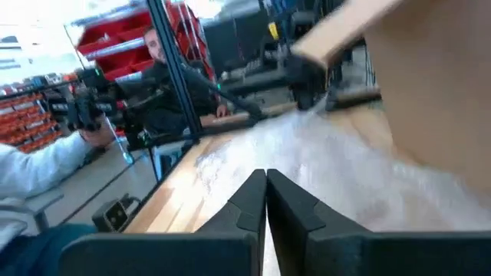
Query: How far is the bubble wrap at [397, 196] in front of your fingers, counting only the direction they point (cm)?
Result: 18.1 centimetres.
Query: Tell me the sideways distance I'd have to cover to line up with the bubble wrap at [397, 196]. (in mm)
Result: Right: 188 millimetres.
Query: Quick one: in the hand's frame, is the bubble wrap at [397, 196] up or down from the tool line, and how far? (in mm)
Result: Down: 128 millimetres.
